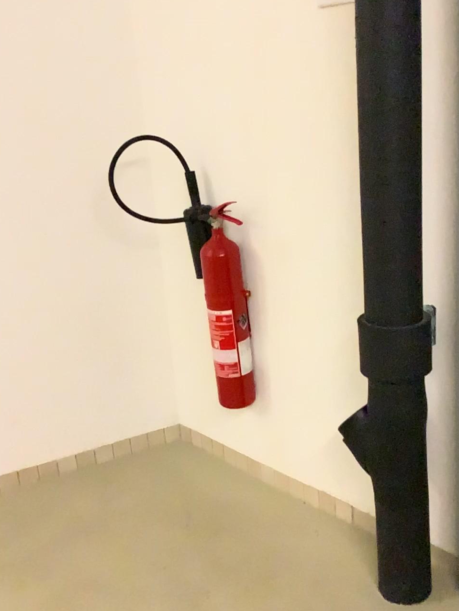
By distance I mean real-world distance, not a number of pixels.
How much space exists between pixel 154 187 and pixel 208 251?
51 centimetres

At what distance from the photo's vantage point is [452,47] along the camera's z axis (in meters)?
1.82

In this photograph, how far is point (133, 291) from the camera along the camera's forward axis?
302 cm

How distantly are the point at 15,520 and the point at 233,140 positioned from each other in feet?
5.07

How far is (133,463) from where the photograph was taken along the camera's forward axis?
10.2 ft

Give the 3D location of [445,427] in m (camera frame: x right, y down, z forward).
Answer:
(0.61, 0.35, 2.14)

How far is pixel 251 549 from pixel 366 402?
78 centimetres

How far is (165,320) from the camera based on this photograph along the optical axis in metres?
3.07

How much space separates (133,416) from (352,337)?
3.96 feet

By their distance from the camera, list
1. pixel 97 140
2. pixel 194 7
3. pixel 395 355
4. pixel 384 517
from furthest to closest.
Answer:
pixel 97 140
pixel 194 7
pixel 384 517
pixel 395 355

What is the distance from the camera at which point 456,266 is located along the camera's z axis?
77.0 inches

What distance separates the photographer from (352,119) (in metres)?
2.08

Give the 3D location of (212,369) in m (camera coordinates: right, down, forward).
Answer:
(-0.06, 0.23, 2.66)

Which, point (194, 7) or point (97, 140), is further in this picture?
point (97, 140)

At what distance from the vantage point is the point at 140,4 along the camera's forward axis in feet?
8.79

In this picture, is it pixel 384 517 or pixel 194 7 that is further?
pixel 194 7

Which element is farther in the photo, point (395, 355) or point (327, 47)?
point (327, 47)

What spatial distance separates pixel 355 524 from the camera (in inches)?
98.2

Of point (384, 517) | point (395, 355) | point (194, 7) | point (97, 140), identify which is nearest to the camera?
point (395, 355)

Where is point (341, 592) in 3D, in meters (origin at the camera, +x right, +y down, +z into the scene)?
(0.33, 0.83, 2.20)

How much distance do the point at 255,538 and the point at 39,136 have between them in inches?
62.4

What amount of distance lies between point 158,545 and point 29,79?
1656 mm

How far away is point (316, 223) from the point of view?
233 centimetres
